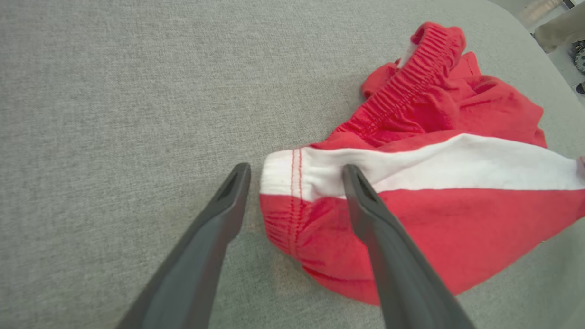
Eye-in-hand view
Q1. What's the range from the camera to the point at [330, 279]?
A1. It's roughly 11.4 cm from the lens.

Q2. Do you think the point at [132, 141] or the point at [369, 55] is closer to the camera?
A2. The point at [132, 141] is closest.

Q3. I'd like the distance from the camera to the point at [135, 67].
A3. 13.5 cm, roughly.

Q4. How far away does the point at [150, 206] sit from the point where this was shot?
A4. The depth is 11.3 cm.

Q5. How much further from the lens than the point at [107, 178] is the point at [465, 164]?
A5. I'd say 3.0 cm.

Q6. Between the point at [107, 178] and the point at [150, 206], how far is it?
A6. About 2.5 cm apart.

